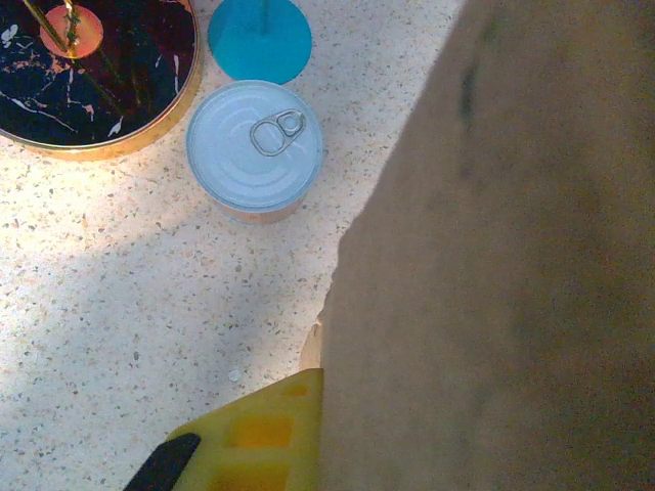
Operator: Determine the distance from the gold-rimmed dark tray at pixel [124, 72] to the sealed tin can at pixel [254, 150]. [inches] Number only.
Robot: 4.3
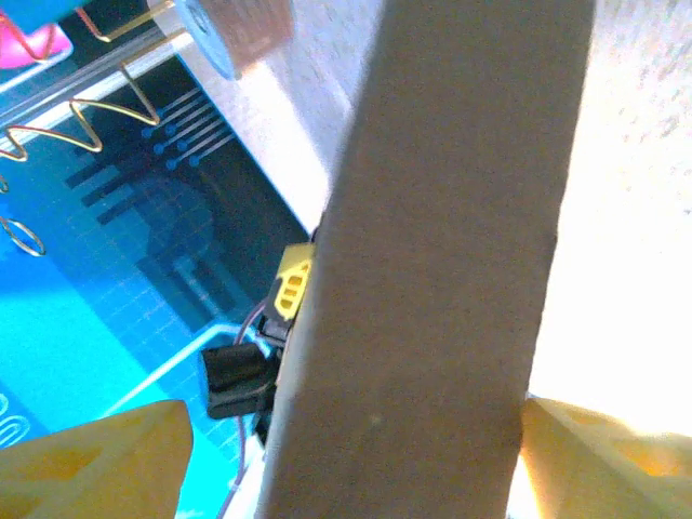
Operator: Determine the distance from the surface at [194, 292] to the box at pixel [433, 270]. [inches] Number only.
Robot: 31.9
